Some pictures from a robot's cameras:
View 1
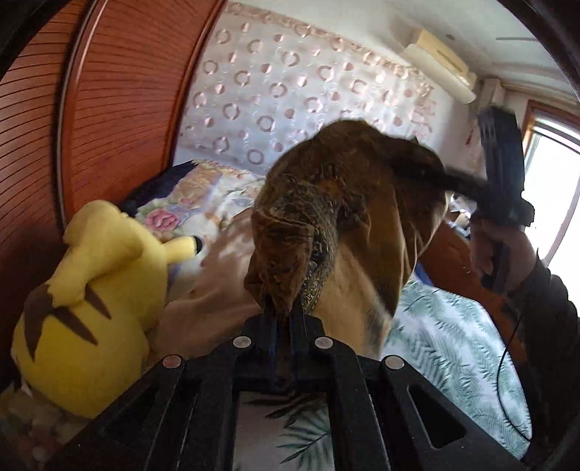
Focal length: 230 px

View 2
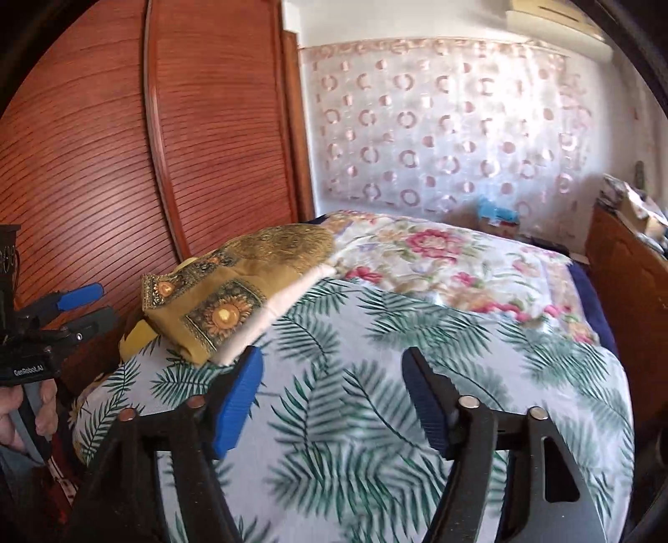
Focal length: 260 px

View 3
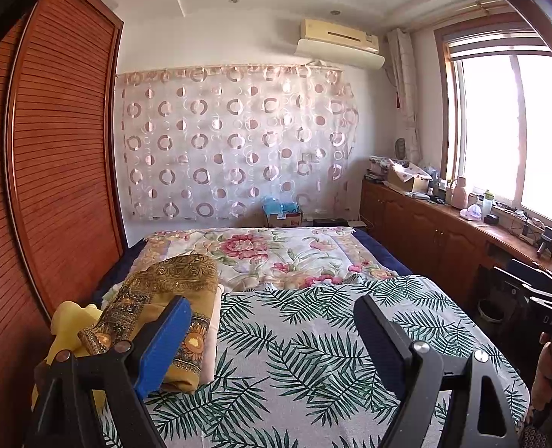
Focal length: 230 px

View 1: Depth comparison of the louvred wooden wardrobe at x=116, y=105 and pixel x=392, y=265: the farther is the louvred wooden wardrobe at x=116, y=105.
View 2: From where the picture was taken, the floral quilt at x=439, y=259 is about 95.5 cm away.
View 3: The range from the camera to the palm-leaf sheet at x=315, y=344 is 33.0 cm.
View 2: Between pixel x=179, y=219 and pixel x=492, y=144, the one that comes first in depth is pixel x=179, y=219.
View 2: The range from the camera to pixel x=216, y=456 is 5.9 cm.
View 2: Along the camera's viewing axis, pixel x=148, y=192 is 66.1 cm out.
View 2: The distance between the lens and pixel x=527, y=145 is 116.4 cm.
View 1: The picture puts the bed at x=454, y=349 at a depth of 27.1 cm.
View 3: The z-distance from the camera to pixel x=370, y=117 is 202.3 cm.
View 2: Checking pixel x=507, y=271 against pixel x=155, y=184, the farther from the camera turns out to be pixel x=507, y=271.
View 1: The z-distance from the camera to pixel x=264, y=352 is 7.4 cm.
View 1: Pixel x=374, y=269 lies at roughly 15.6 cm from the camera.
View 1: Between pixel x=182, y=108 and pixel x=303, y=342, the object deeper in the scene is pixel x=182, y=108.
